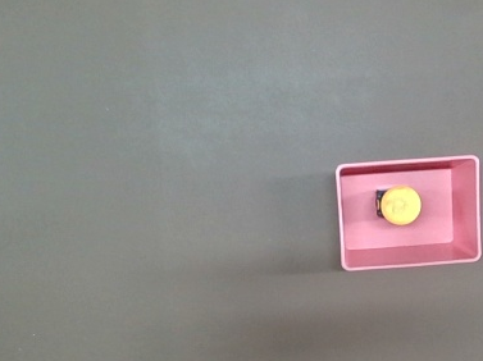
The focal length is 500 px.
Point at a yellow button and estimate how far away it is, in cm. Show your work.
Pixel: (400, 201)
Edge pixels: (381, 205), (420, 205)
Size in the image = 420 - 381 = 39 px
Actual size ≈ 3.9 cm
Depth = focal length × actual size / size in the image = 500 × 3.9 / 39 = 50.0 cm
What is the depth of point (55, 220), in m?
0.567
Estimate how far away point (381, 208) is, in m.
0.497
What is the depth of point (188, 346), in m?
0.592
